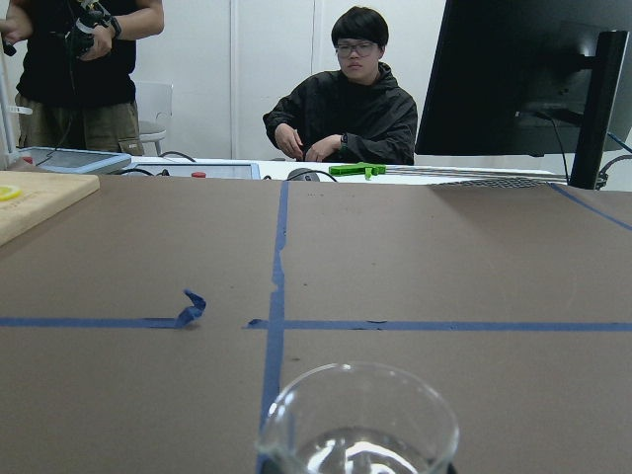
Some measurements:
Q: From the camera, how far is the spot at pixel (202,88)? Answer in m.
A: Approx. 2.431 m
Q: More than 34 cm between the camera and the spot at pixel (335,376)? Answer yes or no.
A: No
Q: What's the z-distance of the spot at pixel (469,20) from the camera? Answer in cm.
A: Approx. 65.1 cm
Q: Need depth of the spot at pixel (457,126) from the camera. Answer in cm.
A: Approx. 71.9 cm
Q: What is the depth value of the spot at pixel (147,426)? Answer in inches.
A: Approx. 8.1 in
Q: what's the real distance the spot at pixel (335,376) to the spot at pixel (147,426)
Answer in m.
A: Approx. 0.090 m
